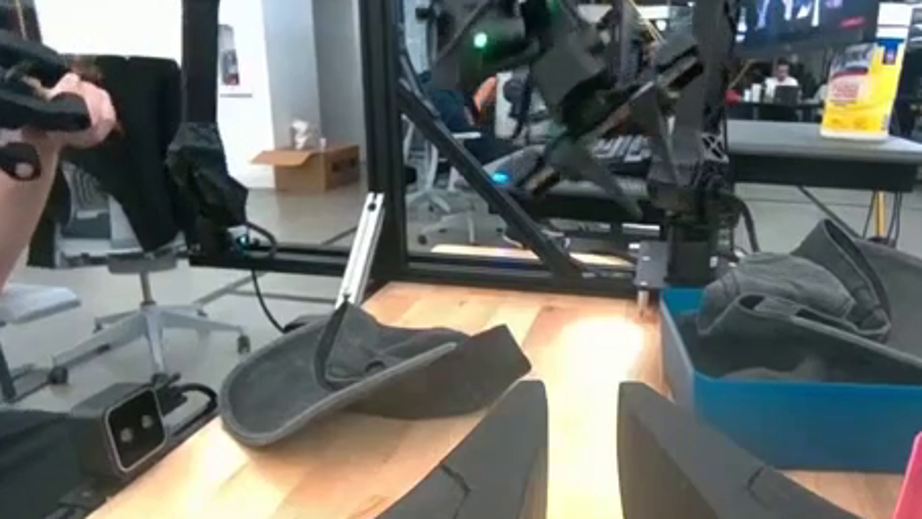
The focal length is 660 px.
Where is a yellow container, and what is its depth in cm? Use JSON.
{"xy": [861, 78], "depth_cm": 105.2}
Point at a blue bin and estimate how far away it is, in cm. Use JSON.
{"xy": [811, 426], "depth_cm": 42.4}
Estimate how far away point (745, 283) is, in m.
0.46
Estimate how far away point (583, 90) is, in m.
0.52
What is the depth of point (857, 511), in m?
0.40
